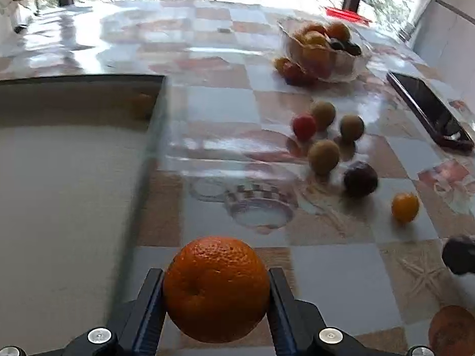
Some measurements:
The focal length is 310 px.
Prompt: Would a person carrying the orange at (217, 280) over to the dark phone have to move it toward the right or the left side of the photo?
Response: right

Prompt: which direction does the white tray at (31, 175) need to be dragged to reach the dark phone, right or left?
Response: right

Prompt: Does the orange at (217, 280) measure less than 5.7 cm in width? Yes or no?
Response: yes

Prompt: In camera depth, does carrying the white tray at (31, 175) to the orange at (217, 280) take it farther from the lens or closer to the lens?
Response: closer

Prompt: If the orange at (217, 280) is the reference, is the dark phone farther from the camera or closer?
Response: farther

Prompt: On screen, must the dark phone move down or up to reach the orange at (217, 280)?
Response: down

